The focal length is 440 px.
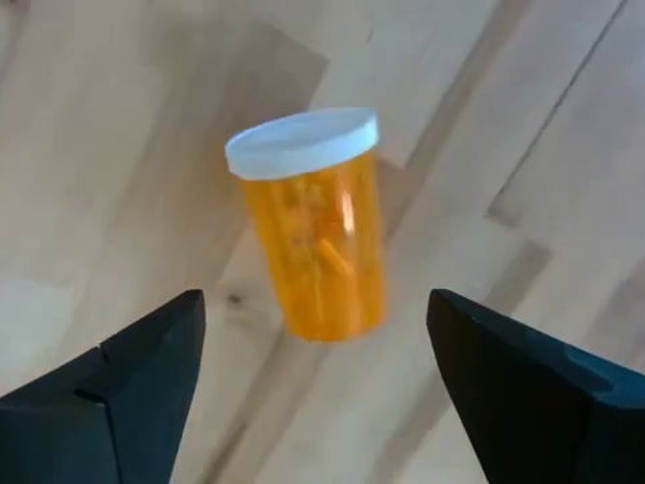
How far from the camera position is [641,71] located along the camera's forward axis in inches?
7.16

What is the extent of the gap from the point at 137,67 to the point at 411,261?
4.91 inches

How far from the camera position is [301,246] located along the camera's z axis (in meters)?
0.135

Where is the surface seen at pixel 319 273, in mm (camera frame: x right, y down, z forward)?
(-1, 10, 139)

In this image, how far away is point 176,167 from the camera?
0.484 feet

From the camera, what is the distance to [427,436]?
22.4cm

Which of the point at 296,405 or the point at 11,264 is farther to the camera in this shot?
the point at 296,405

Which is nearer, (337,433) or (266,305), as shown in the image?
(266,305)

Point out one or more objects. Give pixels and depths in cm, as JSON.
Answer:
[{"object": "fallen orange bottle", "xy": [313, 230], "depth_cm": 13.3}]

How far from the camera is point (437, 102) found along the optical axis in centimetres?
16.4

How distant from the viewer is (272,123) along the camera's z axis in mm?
148

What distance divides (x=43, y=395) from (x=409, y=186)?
14.3cm

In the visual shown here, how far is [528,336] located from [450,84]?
0.358 ft

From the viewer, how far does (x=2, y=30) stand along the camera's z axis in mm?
121

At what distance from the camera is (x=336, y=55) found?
0.488 ft

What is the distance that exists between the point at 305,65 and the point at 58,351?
0.139 metres

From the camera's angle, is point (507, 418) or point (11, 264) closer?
point (507, 418)

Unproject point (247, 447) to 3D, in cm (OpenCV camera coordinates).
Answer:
(-3.4, 9.3, 19.7)
